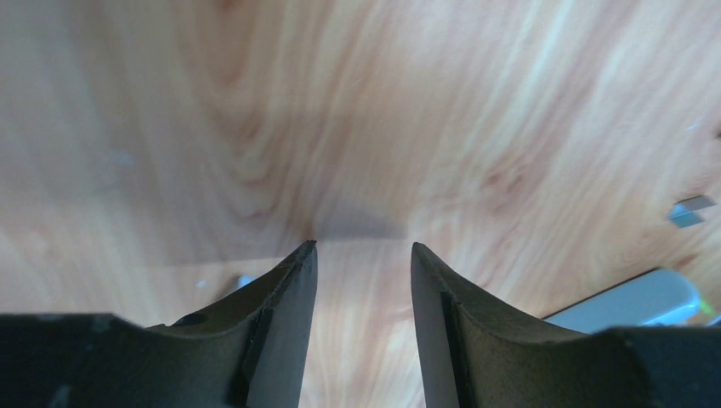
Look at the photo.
**Question:** I want to know how far pixel 564,54 is from the camera. Tell me briefly.
**Answer:** Maybe 4.5 inches.

**Question:** Check which of pixel 258,26 and pixel 472,221 is farther from the camera. Tell me briefly.
**Answer:** Pixel 472,221 lies farther out.

**Question:** In this picture, how far from the camera is pixel 192,300? Tell me briefly.
**Answer:** Estimated at 6.3 inches.

**Question:** Depth comparison between pixel 184,59 and pixel 625,116: which is farther? Tell me briefly.
**Answer:** The more distant is pixel 625,116.

